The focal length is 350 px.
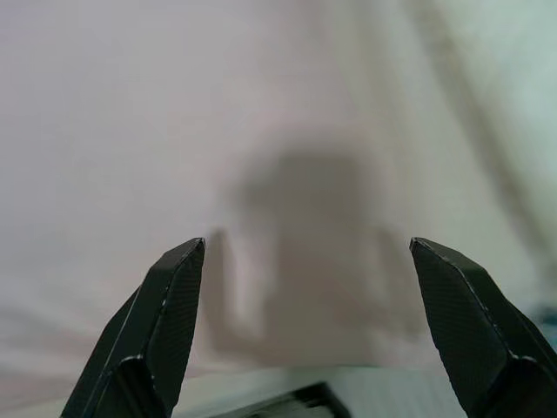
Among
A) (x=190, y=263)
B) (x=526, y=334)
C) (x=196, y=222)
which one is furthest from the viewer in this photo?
(x=196, y=222)

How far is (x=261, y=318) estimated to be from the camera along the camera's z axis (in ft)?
0.49

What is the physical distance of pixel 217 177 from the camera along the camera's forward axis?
0.15 m

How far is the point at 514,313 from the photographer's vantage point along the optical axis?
0.238 ft

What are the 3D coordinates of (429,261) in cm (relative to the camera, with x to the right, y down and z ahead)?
(4.1, 1.6, 9.6)

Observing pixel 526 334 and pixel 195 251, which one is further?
pixel 195 251

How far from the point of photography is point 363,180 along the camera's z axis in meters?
0.16

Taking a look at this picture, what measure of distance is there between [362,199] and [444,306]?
3.00 inches

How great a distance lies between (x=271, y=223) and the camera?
0.15 meters

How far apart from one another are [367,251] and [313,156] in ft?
0.16

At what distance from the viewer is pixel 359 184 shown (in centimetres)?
16.0

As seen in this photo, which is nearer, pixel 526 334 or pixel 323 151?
pixel 526 334

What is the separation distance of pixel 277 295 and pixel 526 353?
0.315 feet

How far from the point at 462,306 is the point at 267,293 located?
8.4 cm

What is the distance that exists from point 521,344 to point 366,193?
0.10 metres

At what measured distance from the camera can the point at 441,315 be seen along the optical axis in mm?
91

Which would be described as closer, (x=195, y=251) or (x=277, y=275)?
(x=195, y=251)

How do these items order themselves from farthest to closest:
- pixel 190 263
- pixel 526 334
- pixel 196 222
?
pixel 196 222 → pixel 190 263 → pixel 526 334

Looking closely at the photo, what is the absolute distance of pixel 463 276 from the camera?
0.08 meters

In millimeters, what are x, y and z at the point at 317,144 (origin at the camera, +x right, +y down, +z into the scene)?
(17, -26, 155)

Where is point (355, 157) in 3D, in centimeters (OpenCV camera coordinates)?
(3.5, -2.2, 16.1)

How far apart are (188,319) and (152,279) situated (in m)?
0.02

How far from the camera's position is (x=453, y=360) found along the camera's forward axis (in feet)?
0.27
